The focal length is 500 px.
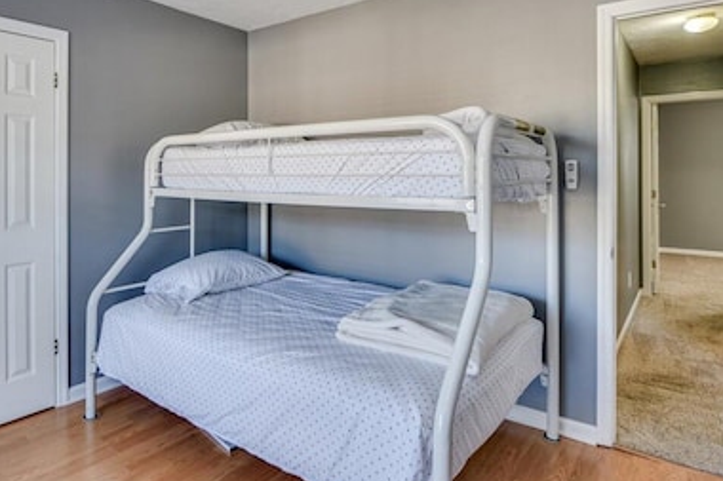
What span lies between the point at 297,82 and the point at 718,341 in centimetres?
371

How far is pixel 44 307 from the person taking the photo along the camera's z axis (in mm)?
2533

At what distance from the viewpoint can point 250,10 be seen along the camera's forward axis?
3.14 metres

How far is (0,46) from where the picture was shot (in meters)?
2.18

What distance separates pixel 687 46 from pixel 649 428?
361 centimetres

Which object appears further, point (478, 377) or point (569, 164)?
point (569, 164)

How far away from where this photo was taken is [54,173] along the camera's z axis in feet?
8.13

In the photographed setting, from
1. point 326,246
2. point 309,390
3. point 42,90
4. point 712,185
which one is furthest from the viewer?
point 712,185

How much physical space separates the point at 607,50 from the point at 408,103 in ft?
3.39

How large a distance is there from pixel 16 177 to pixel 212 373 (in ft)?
4.83

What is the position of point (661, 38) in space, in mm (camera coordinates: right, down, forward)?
(2434, -1703, 4419)

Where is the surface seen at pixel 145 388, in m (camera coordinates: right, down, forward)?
(-1.03, 0.70, 2.33)

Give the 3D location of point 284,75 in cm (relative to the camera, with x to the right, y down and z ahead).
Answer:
(-58, -121, 349)

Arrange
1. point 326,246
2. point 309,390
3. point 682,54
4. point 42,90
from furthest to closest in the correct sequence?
point 682,54, point 326,246, point 42,90, point 309,390

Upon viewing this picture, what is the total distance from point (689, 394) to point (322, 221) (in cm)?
233

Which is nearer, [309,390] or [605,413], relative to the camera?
[309,390]

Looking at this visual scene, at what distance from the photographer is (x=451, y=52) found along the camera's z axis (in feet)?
9.31

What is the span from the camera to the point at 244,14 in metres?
3.21

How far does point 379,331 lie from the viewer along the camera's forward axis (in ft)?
6.66

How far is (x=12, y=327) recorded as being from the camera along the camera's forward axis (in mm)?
2416

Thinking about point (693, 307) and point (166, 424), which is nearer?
point (166, 424)

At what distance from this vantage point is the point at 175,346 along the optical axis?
218 cm

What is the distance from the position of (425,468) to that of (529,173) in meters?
1.22
